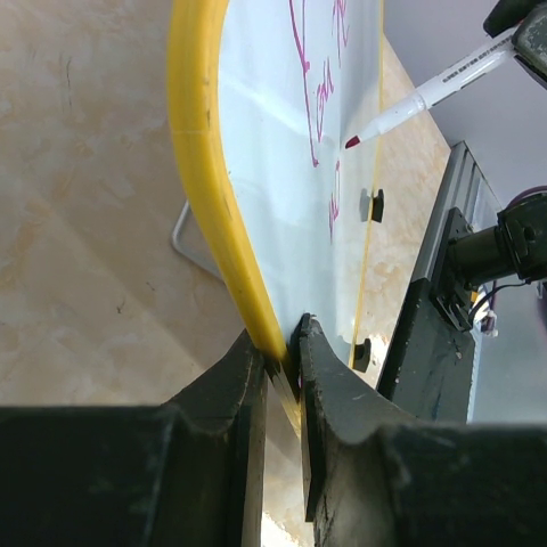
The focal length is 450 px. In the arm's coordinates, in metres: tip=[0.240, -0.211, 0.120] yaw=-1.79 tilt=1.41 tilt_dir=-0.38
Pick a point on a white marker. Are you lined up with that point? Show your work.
White marker: at (497, 51)
Going straight down, the gripper lands at: (135, 385)
Gap right in the picture ≈ 0.046 m
Gap up in the picture ≈ 0.108 m
Picture right, in the arm's axes = (cos(yaw), sin(yaw)) = (cos(-1.79), sin(-1.79)) = (-0.217, -0.976)
Picture up, in the arm's axes = (-sin(yaw), cos(yaw)) = (0.976, -0.217)
Move = gap right · picture right + gap up · picture up = 0.046 · (-0.217, -0.976) + 0.108 · (0.976, -0.217) = (0.095, -0.068) m
Target = tip + move = (0.240, -0.211) + (0.095, -0.068) = (0.335, -0.279) m
Distance to move = √(0.095² + (-0.068)²) = 0.117 m
Lined up (within 0.02 m)? 0.117 ≥ 0.02, so no
